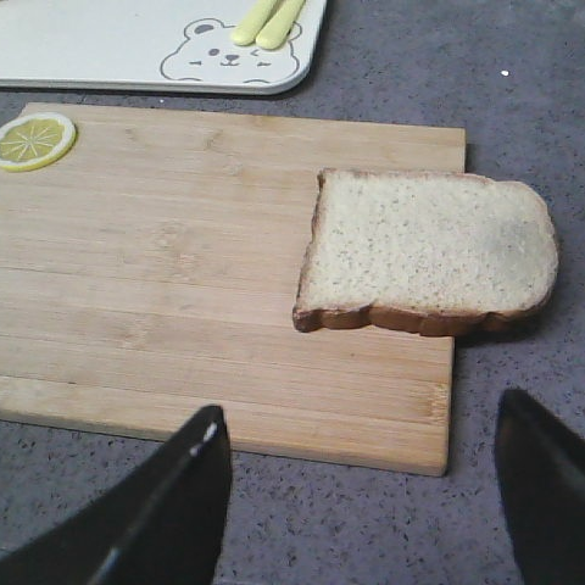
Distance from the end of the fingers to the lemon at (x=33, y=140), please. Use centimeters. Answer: 39.9
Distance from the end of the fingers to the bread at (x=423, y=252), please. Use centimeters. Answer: 22.2
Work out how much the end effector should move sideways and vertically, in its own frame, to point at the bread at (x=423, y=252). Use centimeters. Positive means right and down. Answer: 3.3, 3.2
